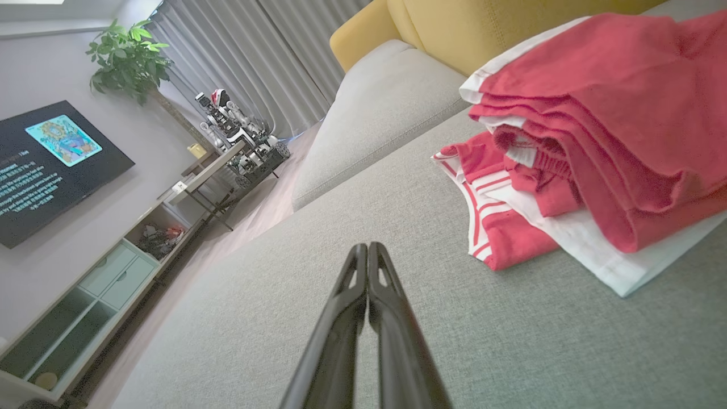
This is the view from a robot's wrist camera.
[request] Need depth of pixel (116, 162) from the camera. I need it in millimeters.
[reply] Looks like 2481 millimeters.
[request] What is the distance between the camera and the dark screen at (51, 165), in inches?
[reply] Approximately 80.2 inches.
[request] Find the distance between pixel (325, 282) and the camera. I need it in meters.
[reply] That's 0.297 meters.
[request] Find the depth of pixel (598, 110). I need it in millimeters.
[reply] It's about 134 millimeters away.
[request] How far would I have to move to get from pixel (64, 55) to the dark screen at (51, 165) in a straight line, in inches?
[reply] That's roughly 51.5 inches.
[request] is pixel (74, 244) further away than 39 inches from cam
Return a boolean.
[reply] True
